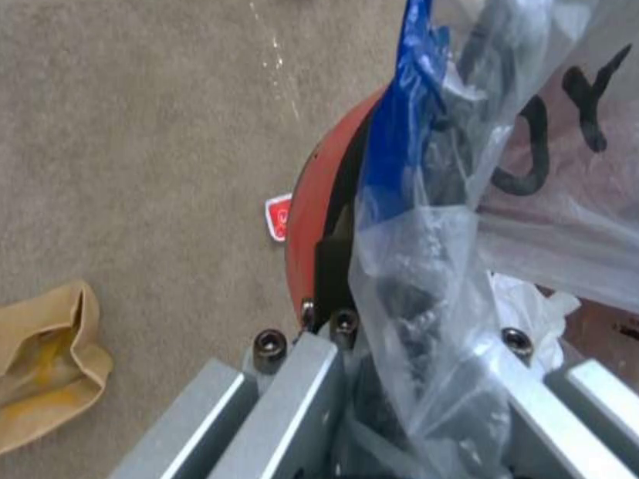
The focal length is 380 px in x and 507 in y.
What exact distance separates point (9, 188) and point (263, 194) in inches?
11.13

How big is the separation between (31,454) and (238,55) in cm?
43.4

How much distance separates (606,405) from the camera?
0.073 m

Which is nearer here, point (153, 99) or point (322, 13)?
point (153, 99)

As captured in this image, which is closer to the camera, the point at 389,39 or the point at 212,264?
the point at 212,264

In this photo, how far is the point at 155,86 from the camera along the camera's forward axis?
1.640ft

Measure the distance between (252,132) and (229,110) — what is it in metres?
0.039

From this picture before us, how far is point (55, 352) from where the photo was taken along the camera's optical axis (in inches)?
14.81

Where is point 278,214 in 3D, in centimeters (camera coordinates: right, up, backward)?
(-5.6, 2.7, -52.1)

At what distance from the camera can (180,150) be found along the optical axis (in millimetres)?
493

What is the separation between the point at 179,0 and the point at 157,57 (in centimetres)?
8.2

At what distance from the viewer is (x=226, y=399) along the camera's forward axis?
0.075 meters

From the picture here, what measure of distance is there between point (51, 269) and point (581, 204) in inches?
18.91

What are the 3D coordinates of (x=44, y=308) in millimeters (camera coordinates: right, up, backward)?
(-280, -52, -388)

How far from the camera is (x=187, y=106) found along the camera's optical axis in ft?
1.671

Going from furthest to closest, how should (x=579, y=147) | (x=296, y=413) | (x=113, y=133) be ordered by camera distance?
(x=113, y=133) > (x=579, y=147) > (x=296, y=413)

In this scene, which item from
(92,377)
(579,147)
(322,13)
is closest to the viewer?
(579,147)

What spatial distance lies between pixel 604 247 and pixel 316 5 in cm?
60.2

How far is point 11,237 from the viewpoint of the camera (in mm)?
408

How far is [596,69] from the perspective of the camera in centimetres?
10.1

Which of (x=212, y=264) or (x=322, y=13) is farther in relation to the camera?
(x=322, y=13)

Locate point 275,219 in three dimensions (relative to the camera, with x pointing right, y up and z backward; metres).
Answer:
(-0.060, 0.021, -0.517)

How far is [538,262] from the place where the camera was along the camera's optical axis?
125mm
